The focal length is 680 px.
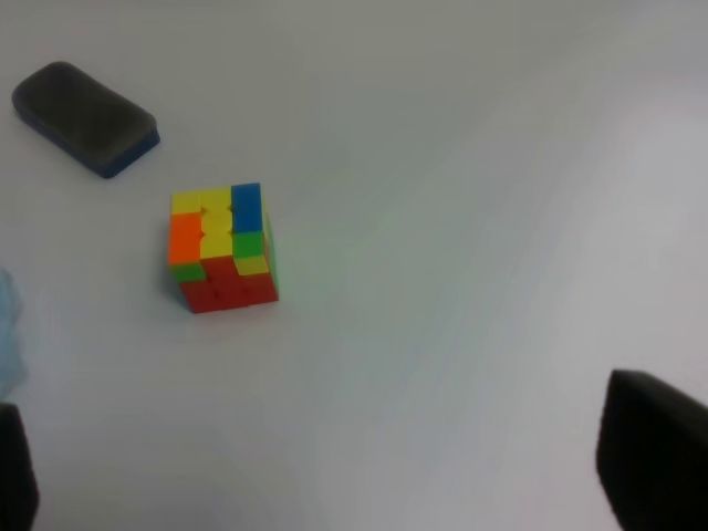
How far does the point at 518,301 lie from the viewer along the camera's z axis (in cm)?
43.3

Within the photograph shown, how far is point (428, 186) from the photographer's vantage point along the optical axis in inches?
19.24

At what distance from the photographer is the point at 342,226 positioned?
0.471 meters

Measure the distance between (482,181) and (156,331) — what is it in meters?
0.247

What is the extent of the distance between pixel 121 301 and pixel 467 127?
0.921 feet

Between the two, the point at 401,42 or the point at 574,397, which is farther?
the point at 401,42

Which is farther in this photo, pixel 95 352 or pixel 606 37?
pixel 606 37

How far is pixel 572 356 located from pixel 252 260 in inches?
7.87

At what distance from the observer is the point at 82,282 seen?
0.451 metres

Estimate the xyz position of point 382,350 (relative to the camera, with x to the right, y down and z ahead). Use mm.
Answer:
(13, 43, 417)

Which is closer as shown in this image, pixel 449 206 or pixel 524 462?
pixel 524 462

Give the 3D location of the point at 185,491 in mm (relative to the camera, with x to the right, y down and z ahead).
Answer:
(-96, 116, 373)

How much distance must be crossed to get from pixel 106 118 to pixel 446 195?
0.854ft

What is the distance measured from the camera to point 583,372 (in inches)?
15.95

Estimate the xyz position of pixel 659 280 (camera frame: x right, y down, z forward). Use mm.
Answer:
(192, 0, 439)

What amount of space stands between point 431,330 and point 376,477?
9.8cm

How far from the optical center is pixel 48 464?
38.5 cm

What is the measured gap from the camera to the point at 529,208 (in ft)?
1.557

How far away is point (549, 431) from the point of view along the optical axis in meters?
0.386

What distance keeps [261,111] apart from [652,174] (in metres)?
0.295

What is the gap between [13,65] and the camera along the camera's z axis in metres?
0.574
